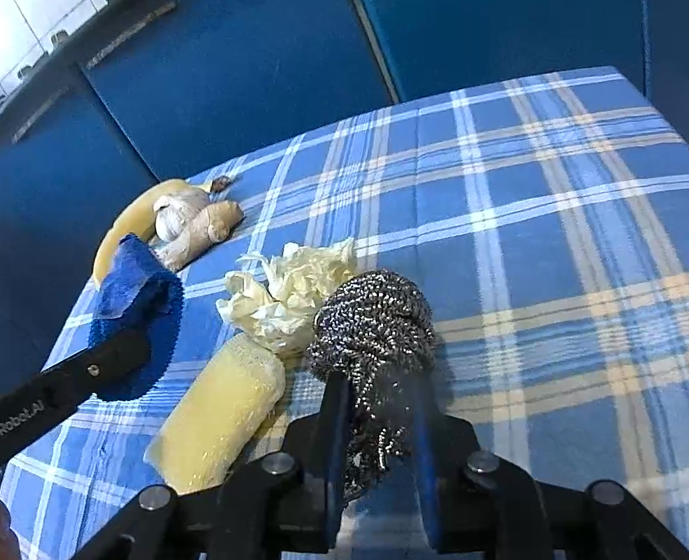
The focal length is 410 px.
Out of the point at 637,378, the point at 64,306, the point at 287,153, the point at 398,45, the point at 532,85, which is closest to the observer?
the point at 637,378

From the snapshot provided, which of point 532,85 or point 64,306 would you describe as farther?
point 64,306

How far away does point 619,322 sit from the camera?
0.464ft

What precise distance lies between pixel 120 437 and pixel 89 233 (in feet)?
1.772

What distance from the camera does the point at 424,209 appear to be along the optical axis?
0.769ft

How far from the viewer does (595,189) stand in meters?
0.189

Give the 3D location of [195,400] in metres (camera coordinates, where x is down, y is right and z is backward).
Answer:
(0.058, -0.073, -0.183)

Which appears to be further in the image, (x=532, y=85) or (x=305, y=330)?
(x=532, y=85)

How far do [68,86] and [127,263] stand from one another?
1.531 feet

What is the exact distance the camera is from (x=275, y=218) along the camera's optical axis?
0.295 m

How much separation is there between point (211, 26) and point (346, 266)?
43.8 centimetres

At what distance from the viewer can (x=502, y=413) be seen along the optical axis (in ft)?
0.467

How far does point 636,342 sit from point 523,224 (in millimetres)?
88

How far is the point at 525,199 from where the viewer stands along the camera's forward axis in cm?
20.6

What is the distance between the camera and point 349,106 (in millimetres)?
544

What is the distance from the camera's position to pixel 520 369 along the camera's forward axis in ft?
0.494

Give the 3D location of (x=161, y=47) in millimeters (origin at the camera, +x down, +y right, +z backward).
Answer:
(-308, -251, -444)

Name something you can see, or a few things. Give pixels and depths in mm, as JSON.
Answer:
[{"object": "yellow sponge", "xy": [223, 412], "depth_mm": 173}, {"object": "steel wool scourer", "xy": [376, 322], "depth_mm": 133}]
